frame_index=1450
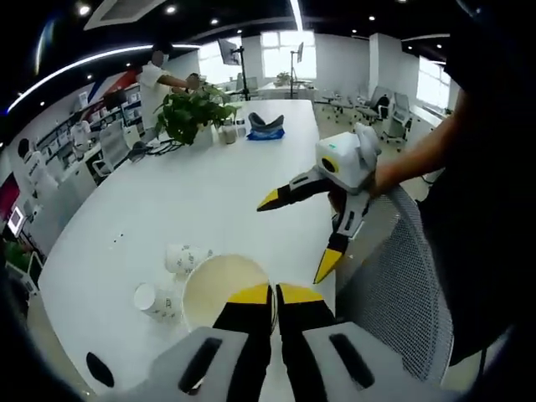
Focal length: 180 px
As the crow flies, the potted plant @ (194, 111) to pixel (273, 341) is 807 millimetres.
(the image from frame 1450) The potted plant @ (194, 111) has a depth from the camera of 634 millimetres.
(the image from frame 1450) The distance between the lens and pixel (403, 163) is 235 millimetres.
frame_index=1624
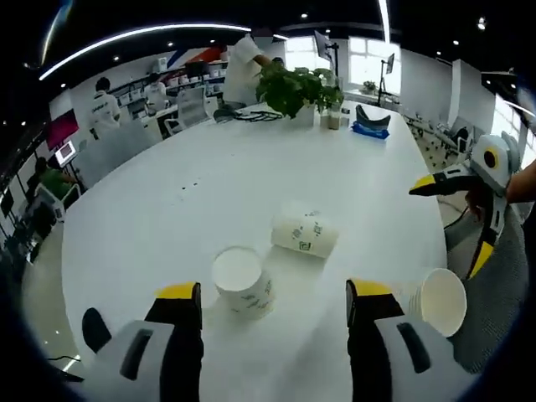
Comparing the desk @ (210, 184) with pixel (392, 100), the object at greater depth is pixel (392, 100).
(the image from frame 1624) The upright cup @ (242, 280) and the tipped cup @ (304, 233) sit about 107 millimetres from each other.
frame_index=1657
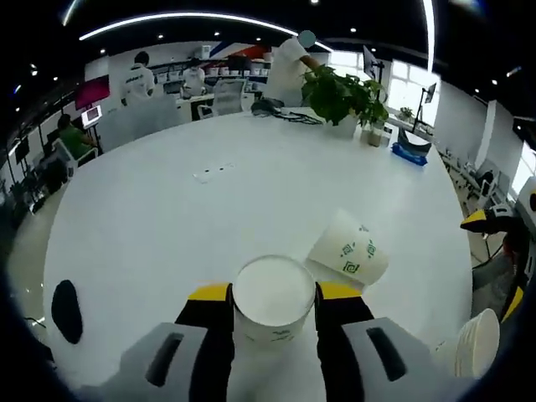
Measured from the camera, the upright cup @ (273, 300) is 91 millimetres away.
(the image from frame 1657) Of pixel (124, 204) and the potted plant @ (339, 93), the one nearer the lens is pixel (124, 204).
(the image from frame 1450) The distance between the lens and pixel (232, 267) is 119 millimetres.
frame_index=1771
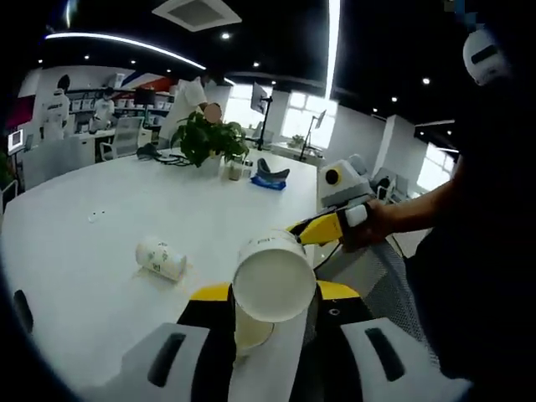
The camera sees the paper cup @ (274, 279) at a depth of 96 millimetres.
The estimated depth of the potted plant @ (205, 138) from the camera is 702 millimetres.
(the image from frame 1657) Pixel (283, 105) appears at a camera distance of 1275 millimetres.
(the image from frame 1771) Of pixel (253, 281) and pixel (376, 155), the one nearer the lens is pixel (253, 281).
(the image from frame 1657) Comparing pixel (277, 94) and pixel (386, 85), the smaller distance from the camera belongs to pixel (277, 94).
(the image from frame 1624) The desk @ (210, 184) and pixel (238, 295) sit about 329 millimetres from each other.
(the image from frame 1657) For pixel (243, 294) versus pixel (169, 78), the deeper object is pixel (169, 78).
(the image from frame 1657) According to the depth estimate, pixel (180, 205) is 283 millimetres from the camera.
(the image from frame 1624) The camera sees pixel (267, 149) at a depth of 564 millimetres.
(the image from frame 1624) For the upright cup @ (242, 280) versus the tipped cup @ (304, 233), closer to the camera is the upright cup.
